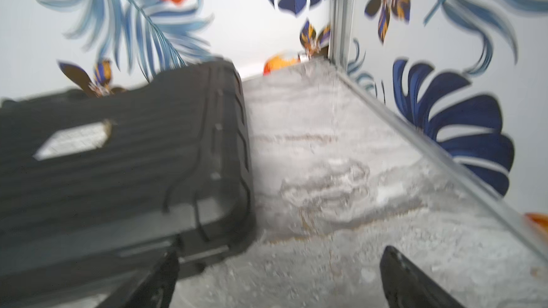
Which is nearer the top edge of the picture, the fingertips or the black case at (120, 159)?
the black case at (120, 159)

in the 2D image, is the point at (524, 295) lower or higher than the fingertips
lower

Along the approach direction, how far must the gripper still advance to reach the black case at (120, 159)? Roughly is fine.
about 99mm

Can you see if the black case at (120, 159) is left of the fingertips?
yes

